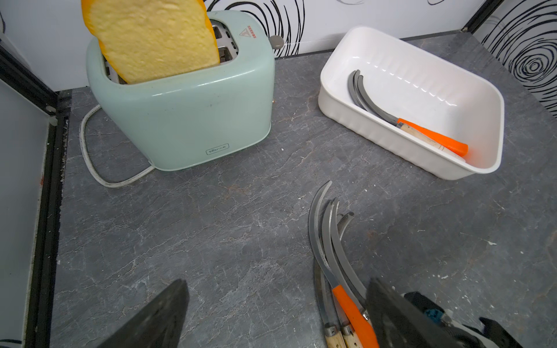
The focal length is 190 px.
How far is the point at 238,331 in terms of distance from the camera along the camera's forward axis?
0.270 metres

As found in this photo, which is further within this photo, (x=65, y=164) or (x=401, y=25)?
(x=401, y=25)

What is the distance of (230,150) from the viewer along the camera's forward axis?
0.347 meters

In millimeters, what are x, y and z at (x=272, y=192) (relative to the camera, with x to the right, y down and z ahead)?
(-8, 29, 353)

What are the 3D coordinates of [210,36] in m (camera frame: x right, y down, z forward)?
(-0.072, -0.142, 0.211)

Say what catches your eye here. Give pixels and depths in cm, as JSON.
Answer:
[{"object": "white storage box", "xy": [422, 81], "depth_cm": 47.6}]

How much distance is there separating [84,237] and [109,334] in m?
0.136

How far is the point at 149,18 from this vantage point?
17.2 cm

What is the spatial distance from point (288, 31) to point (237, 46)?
306 millimetres

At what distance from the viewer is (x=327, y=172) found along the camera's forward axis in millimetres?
380

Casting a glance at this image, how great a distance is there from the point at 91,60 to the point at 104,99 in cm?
5.1

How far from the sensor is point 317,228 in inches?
13.20

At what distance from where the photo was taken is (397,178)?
391mm

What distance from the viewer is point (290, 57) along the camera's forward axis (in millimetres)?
520

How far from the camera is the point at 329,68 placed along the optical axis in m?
0.402

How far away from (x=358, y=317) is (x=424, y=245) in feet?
0.578

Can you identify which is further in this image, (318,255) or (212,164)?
(212,164)

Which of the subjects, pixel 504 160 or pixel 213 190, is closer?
pixel 213 190
